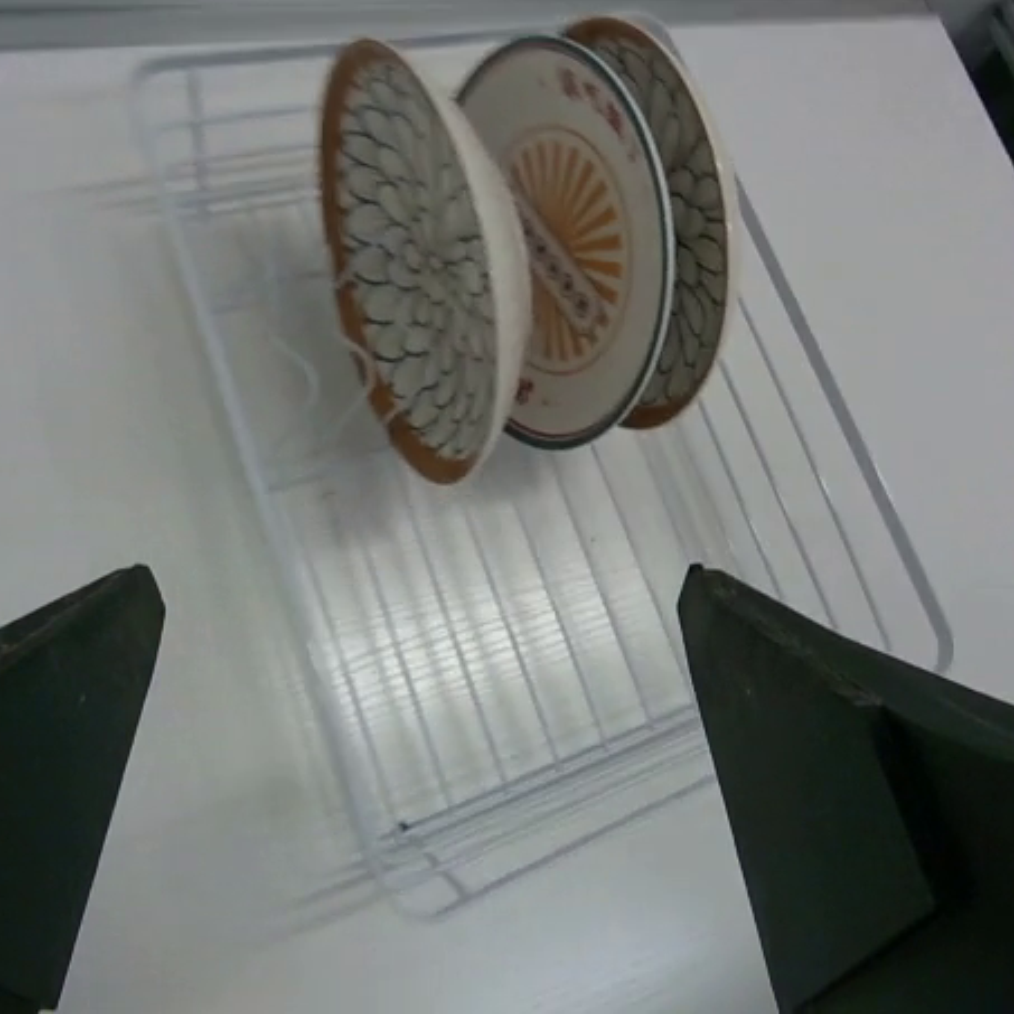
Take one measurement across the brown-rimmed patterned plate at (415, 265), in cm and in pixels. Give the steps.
Actual size ≈ 18.4 cm
Edges: (393, 47), (466, 477)
Size in the image = √((466 − 393)² + (477 − 47)²) = 436 px
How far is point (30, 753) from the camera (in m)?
0.103
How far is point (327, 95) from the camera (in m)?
0.416
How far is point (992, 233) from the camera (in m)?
0.706
